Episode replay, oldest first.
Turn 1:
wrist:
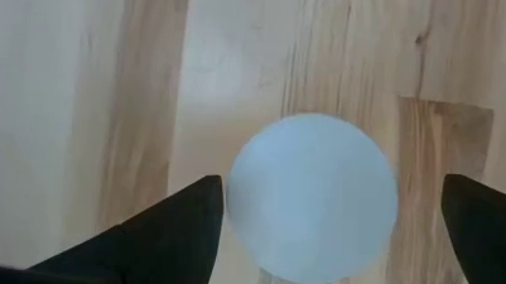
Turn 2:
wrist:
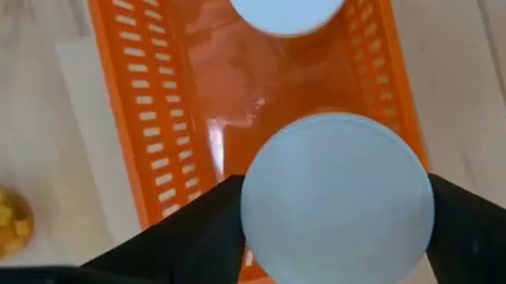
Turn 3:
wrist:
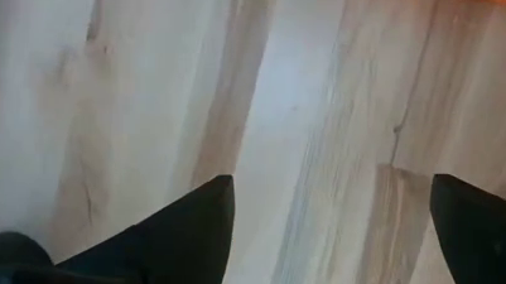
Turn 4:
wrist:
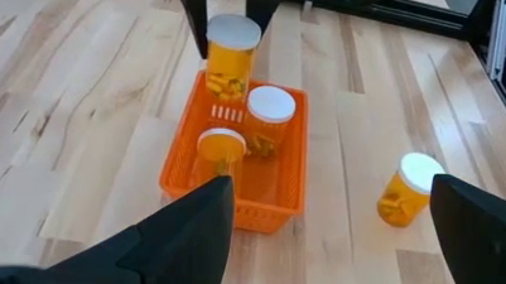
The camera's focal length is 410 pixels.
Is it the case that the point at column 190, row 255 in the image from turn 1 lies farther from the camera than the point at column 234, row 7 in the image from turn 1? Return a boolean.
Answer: False
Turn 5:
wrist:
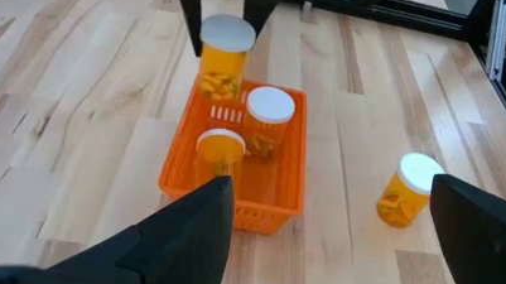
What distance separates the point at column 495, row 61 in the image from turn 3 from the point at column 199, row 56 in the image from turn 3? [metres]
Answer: A string stretched from the point at column 495, row 61 in the image from turn 3 to the point at column 199, row 56 in the image from turn 3 would measure 0.189 meters.
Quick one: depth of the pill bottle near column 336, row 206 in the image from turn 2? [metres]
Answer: The picture puts the pill bottle near column 336, row 206 in the image from turn 2 at a depth of 0.092 meters.
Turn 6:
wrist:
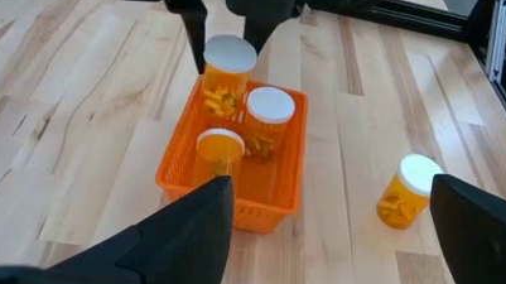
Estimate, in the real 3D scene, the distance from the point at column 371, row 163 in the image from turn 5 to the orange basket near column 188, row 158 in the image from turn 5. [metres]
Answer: As the crow flies, the point at column 371, row 163 in the image from turn 5 to the orange basket near column 188, row 158 in the image from turn 5 is 0.203 meters.
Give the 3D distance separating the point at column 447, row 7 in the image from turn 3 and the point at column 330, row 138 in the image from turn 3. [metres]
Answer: Straight-line distance, the point at column 447, row 7 in the image from turn 3 to the point at column 330, row 138 in the image from turn 3: 0.108 meters.
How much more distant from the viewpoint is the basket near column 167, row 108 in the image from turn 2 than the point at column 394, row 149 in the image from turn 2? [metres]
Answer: The range offset of the basket near column 167, row 108 in the image from turn 2 beyond the point at column 394, row 149 in the image from turn 2 is 0.107 meters.
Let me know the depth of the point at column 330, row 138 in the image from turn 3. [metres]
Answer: Along the camera's viewing axis, the point at column 330, row 138 in the image from turn 3 is 0.263 meters out.
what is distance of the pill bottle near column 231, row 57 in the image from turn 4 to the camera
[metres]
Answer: The pill bottle near column 231, row 57 in the image from turn 4 lies at roughly 0.332 meters from the camera.
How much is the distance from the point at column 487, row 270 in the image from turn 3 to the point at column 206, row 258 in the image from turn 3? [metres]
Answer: The point at column 487, row 270 in the image from turn 3 and the point at column 206, row 258 in the image from turn 3 are 0.056 meters apart.
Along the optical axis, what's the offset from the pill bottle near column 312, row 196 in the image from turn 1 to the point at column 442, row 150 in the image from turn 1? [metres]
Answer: Subtracting the depth of the pill bottle near column 312, row 196 in the image from turn 1 from that of the point at column 442, row 150 in the image from turn 1 gives 0.059 meters.
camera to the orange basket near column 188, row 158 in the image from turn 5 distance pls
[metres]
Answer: The picture puts the orange basket near column 188, row 158 in the image from turn 5 at a depth of 0.380 meters.
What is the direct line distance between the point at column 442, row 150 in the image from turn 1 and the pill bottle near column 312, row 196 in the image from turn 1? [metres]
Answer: The segment joining the point at column 442, row 150 in the image from turn 1 and the pill bottle near column 312, row 196 in the image from turn 1 has a length of 0.087 meters.
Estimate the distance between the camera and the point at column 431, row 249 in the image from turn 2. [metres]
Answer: Relative to the camera, the point at column 431, row 249 in the image from turn 2 sits at a depth of 0.093 meters.
